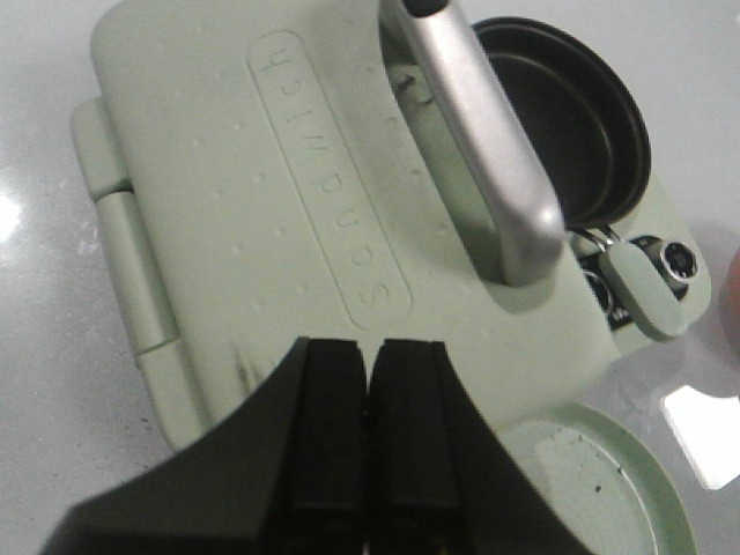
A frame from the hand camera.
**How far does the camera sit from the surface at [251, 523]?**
Estimated at 6.2cm.

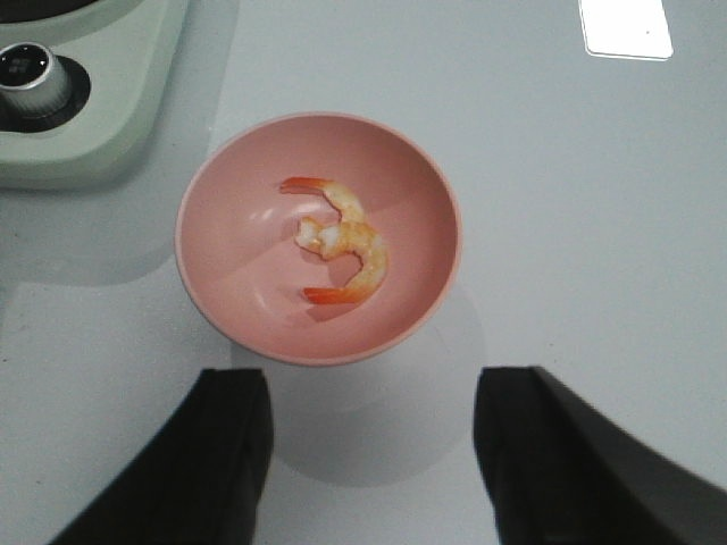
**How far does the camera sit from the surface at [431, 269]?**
Estimated at 28.6cm.

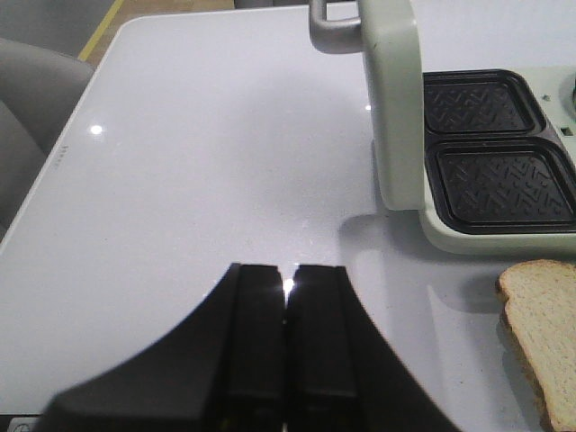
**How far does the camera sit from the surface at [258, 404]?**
Estimated at 7.2cm.

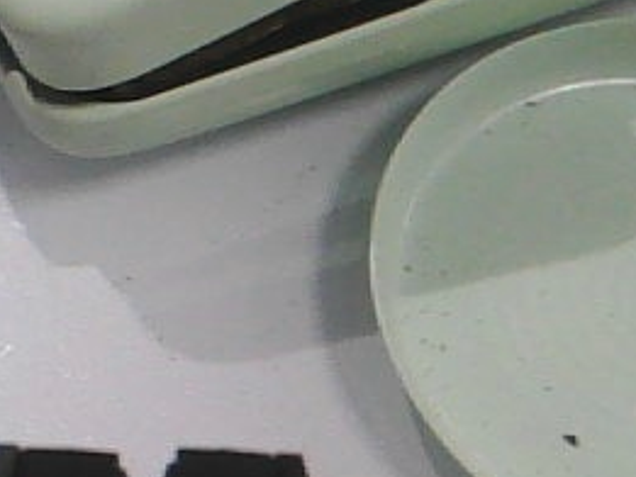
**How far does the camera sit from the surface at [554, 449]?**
Estimated at 36.2cm.

